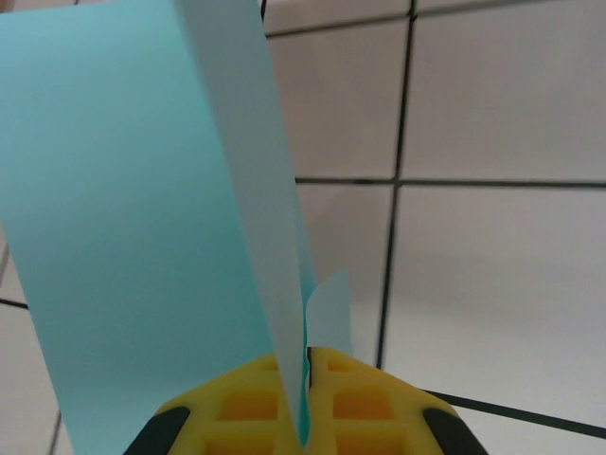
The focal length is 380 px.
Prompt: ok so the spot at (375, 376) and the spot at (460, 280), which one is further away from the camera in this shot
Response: spot at (460, 280)

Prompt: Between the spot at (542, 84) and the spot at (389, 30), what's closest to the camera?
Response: spot at (542, 84)

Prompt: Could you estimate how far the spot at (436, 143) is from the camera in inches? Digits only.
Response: 7.5

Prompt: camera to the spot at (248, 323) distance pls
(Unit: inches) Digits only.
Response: 5.3

